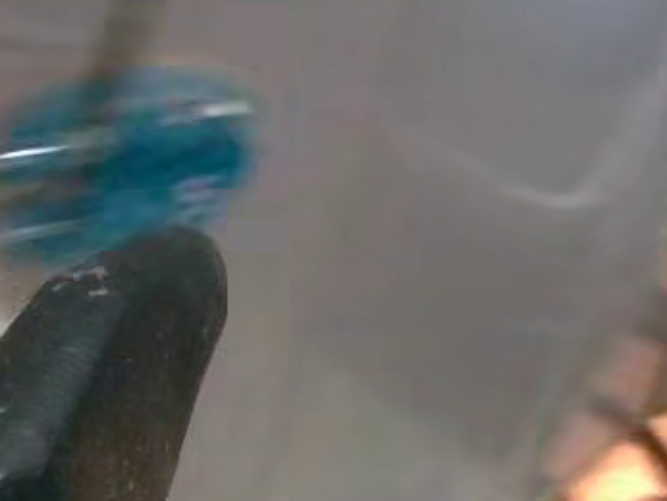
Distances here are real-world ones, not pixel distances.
Distance (point (172, 434), point (151, 496)): 0.3 in
depth reading for point (151, 496): 3.2 in
point (8, 353) camera range: 2.6 in
point (172, 434) camera depth: 3.4 in
z offset point (186, 243) from point (76, 355): 0.9 in
